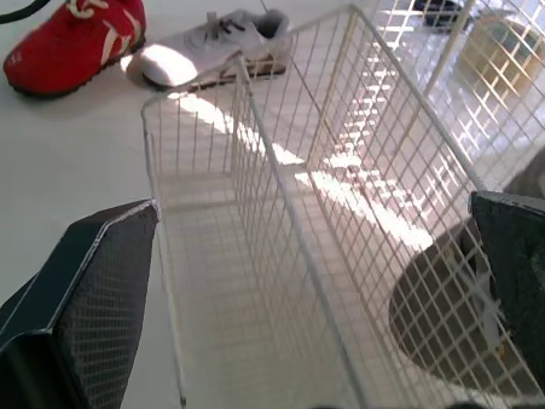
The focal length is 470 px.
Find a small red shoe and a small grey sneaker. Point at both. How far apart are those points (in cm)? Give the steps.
Small red shoe: pixel (98, 27), depth ≈ 45.9 cm
Small grey sneaker: pixel (174, 62), depth ≈ 46.6 cm
Gap in the image plane ≈ 8.1 cm
Depth gap = 46.6 − 45.9 = 0.7 cm
Distance = √(gap in the image plane² + depth gap²) = √(8.1² + 0.7²) = 8.1 cm
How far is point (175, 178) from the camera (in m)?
0.42
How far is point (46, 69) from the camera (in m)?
0.44
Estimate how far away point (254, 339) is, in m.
0.34
